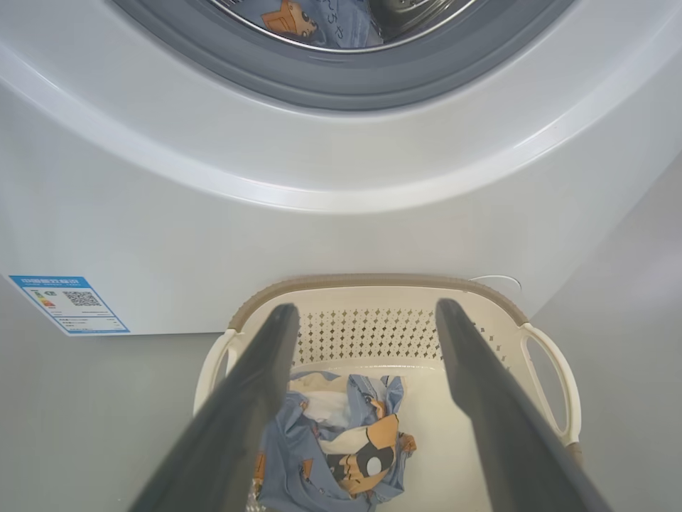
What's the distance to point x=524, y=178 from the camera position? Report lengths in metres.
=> 0.275 m.
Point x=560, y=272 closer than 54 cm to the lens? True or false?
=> True.
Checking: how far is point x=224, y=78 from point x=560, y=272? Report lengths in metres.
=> 0.384 m.
